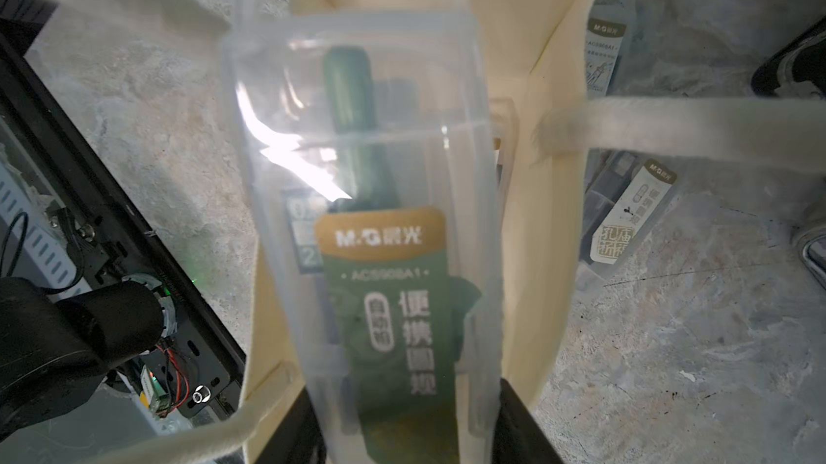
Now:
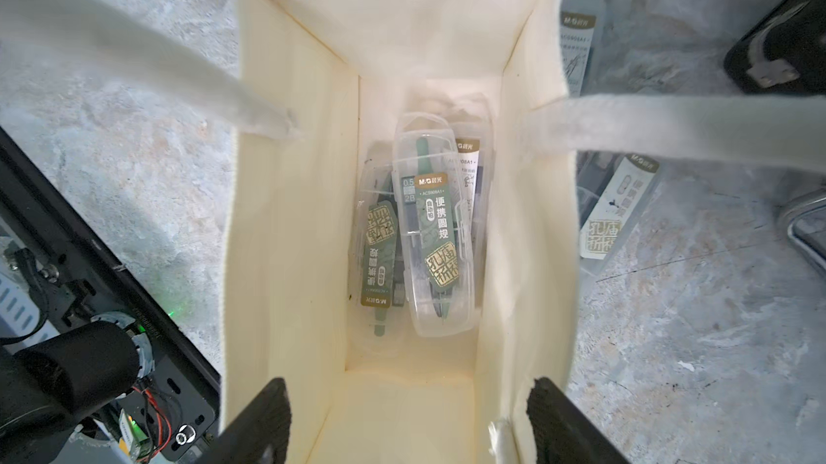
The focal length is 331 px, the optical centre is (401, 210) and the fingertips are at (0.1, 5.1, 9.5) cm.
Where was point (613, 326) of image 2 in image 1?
[618, 330]
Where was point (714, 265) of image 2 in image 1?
[724, 280]
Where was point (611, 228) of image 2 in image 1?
[624, 234]
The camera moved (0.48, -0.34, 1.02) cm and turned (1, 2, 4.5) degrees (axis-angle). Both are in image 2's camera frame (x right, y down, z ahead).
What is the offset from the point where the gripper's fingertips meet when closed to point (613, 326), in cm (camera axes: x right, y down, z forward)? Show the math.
Same point in image 1: (618, 330)
Lens distortion: small
With the camera's turn undone = (618, 330) rotated by (-1, -2, -4.5) degrees = (612, 317)
Shift in y = 317 - 326 = -9 px, too small to triangulate
Depth by eye: about 24.2 cm
Right of the camera: about 15.5 cm
Down from the camera: about 7.9 cm
From the fingertips = (right, down, depth) - fingertips = (15.5, 7.9, 24.2) - (0.1, 5.1, 9.5) = (15.4, 2.8, 14.7) cm
Is that point where the fingertips would close? no
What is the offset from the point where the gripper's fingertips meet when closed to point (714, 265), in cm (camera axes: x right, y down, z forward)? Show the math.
Same point in image 1: (724, 280)
Lens distortion: small
With the camera's turn undone = (724, 280) rotated by (-1, -2, -4.5) degrees = (708, 259)
Shift in x = 708 - 714 = -6 px, too small to triangulate
Depth by eye: about 23.0 cm
Right of the camera: about 21.8 cm
Down from the camera: about 3.6 cm
From the fingertips = (right, down, depth) - fingertips = (21.8, 3.6, 23.0) - (0.1, 5.1, 9.5) = (21.7, -1.5, 13.5) cm
Is that point where the fingertips would close? no
